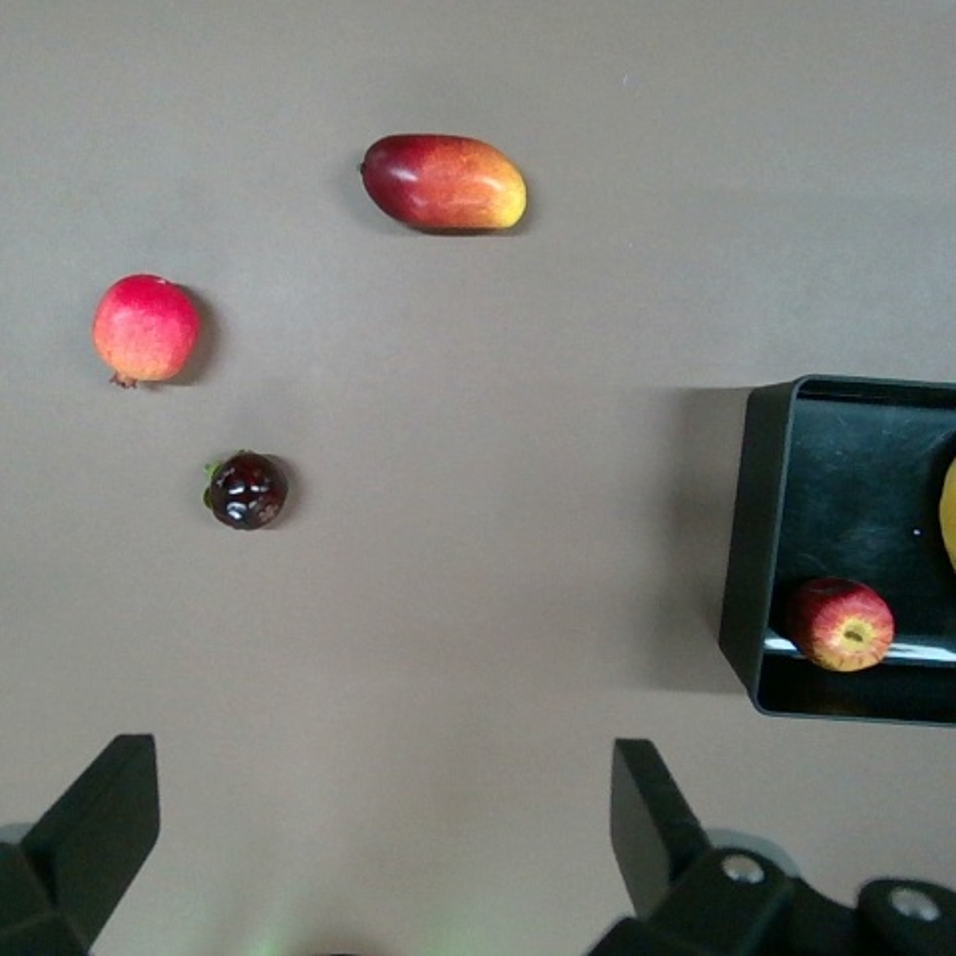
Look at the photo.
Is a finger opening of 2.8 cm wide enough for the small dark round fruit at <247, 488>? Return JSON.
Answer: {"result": false}
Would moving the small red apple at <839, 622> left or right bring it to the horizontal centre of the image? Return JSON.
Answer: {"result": "left"}
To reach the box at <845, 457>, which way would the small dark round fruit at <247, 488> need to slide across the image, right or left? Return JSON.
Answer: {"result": "right"}
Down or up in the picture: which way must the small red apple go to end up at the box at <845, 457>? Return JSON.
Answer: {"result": "up"}
